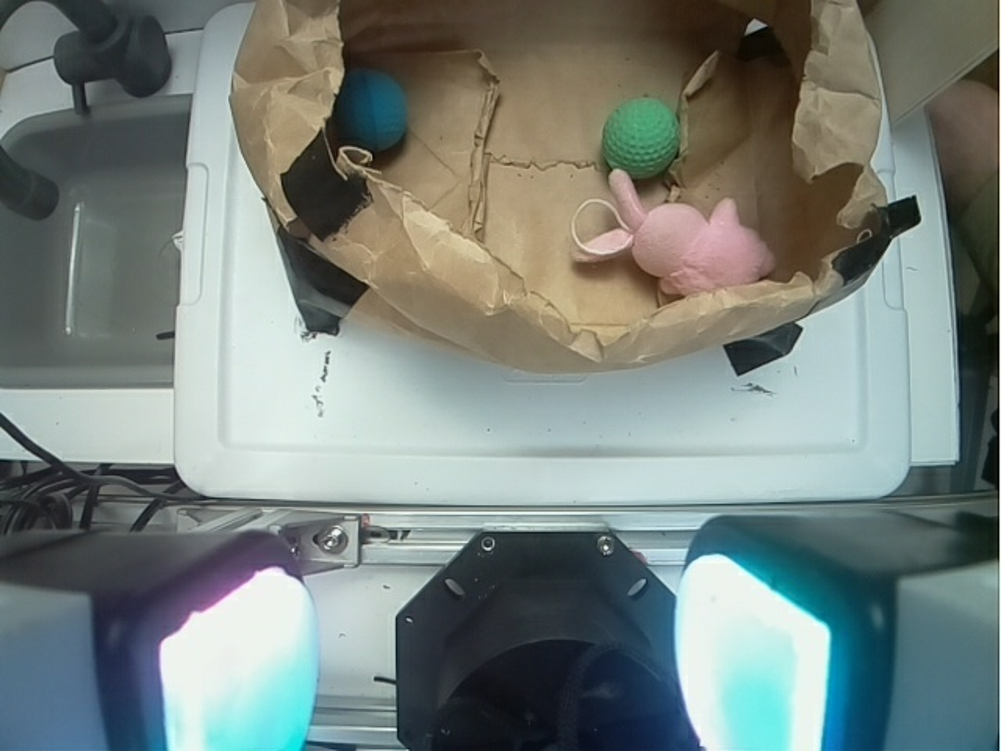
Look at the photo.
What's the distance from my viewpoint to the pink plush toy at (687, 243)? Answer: 26.1 cm
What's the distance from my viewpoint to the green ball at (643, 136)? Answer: 26.2 cm
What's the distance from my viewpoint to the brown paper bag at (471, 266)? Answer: 17.0 cm
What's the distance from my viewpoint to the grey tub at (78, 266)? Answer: 36.5 cm
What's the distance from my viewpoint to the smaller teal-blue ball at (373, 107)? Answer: 26.3 cm
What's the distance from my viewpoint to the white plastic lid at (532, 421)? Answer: 28.6 cm
